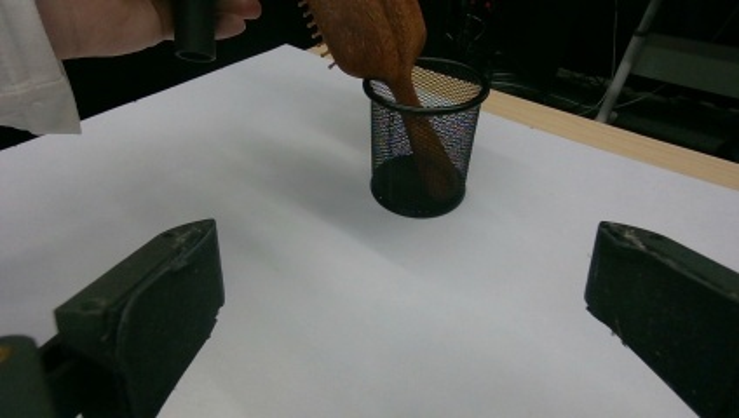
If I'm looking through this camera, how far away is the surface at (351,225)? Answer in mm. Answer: 304 millimetres.
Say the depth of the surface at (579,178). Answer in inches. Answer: Maybe 13.4 inches.
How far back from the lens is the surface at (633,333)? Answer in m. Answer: Roughly 0.074 metres.
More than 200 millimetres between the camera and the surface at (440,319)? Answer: Yes
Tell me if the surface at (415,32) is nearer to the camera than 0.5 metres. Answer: Yes
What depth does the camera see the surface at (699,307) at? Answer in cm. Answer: Roughly 6.2 centimetres.
